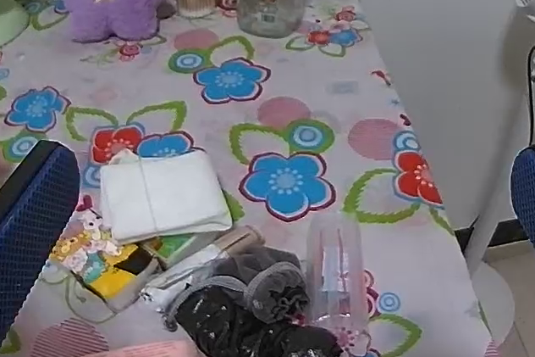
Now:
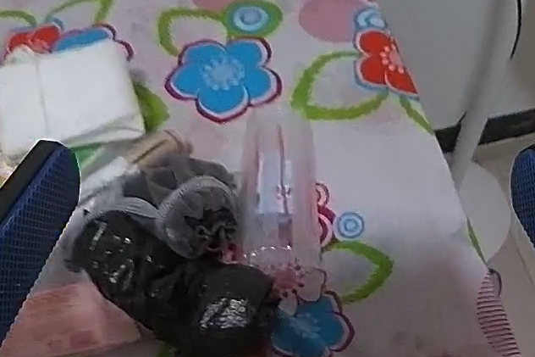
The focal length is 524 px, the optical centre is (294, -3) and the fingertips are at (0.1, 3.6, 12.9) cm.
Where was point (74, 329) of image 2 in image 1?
out of view
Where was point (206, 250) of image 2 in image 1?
[284, 316]
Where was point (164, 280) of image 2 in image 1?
[252, 337]
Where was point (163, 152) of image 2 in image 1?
[247, 242]
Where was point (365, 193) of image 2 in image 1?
[401, 279]
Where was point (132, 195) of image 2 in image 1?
[224, 274]
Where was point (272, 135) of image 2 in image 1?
[332, 233]
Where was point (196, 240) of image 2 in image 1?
[278, 308]
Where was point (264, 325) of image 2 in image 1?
out of view
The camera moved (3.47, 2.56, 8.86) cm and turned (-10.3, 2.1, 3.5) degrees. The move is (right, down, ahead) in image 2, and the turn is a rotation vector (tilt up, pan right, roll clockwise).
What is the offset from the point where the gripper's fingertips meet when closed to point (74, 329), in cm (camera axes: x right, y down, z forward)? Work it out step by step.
Match in image 1: out of view, so can't triangulate
Depth ≈ 19.6 cm
Right of the camera ≈ -10.4 cm
Down from the camera ≈ 15.8 cm
From the fingertips = (right, down, depth) - fingertips = (-10.4, 15.8, 19.6) - (0.1, 3.6, 12.9) = (-10.5, 12.2, 6.7) cm
Would closing now pinch that exact spot? no
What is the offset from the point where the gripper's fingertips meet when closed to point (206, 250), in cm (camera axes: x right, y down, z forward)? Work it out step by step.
Match in image 1: (284, 316)
Lens distortion: too large to triangulate
Depth ≈ 22.3 cm
Right of the camera ≈ -4.1 cm
Down from the camera ≈ 11.9 cm
From the fingertips = (right, down, depth) - fingertips = (-4.1, 11.9, 22.3) - (0.1, 3.6, 12.9) = (-4.2, 8.3, 9.4) cm
Would closing now pinch that exact spot? no
